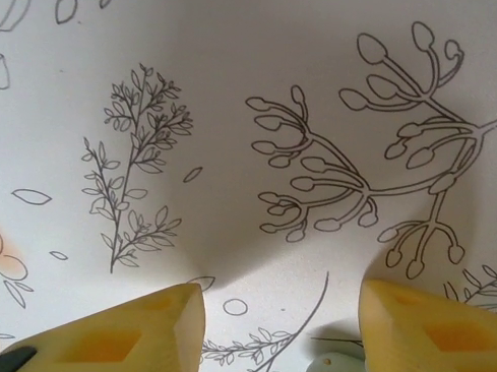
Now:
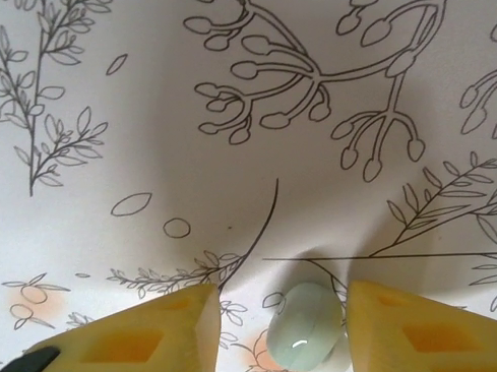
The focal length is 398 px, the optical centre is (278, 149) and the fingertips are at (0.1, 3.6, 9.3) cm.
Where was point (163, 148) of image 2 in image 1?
[227, 242]
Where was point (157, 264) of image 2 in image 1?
[215, 336]
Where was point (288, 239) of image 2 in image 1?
[335, 322]
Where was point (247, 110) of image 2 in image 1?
[303, 215]
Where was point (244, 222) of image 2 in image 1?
[296, 305]
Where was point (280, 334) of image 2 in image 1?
out of view
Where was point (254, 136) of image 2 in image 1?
[308, 236]
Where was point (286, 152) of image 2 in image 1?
[336, 251]
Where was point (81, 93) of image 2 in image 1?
[161, 195]
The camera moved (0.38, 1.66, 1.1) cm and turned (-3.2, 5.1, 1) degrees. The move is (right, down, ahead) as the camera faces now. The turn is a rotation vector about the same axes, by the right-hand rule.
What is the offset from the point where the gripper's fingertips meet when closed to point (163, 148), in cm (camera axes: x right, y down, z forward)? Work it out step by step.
Same point in image 1: (227, 242)
Lens distortion: small
With the camera's turn undone = (227, 242) rotated by (3.2, -5.1, -1) degrees = (193, 221)
Parallax in y = 221 − 148 = 73 px
Pixels from centre = 221 − 149 = 72 px
Depth = (focal length × move down − pixels from centre × move ahead) / parallax = (398 × 1.66 − 72 × 1.1) / 73 = (660.68 − 79.2) / 73 = 581.48 / 73 = 8.0 cm
Right of the camera = (x − centre x) × depth / focal length = (163 − 278) × 8.0 / 398 = -2.3 cm
Down from the camera = (y − centre y) × depth / focal length = (148 − 149) × 8.0 / 398 = 0.0 cm
Offset = (right, down, depth) − fingertips = (-2.3, 0.0, 8.0) − (0.1, 3.6, 9.3) = (-2.4, -3.6, -1.3) cm
Between the fingers? no
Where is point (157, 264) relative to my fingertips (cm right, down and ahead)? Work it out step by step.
Same point in image 1: (215, 336)
Lens distortion: small
With the camera's turn undone = (215, 336) rotated by (3.2, -5.1, -1) degrees = (183, 314)
Parallax in y = 314 − 264 = 50 px
Pixels from centre = 314 − 149 = 165 px
Depth = (focal length × move down − pixels from centre × move ahead) / parallax = (398 × 1.66 − 165 × 1.1) / 50 = (660.68 − 181.5) / 50 = 479.18 / 50 = 9.6 cm
Right of the camera = (x − centre x) × depth / focal length = (157 − 278) × 9.6 / 398 = -2.9 cm
Down from the camera = (y − centre y) × depth / focal length = (264 − 149) × 9.6 / 398 = 2.8 cm
Offset = (right, down, depth) − fingertips = (-2.9, 2.8, 9.6) − (0.1, 3.6, 9.3) = (-3.0, -0.8, 0.3) cm
Between the fingers? maybe
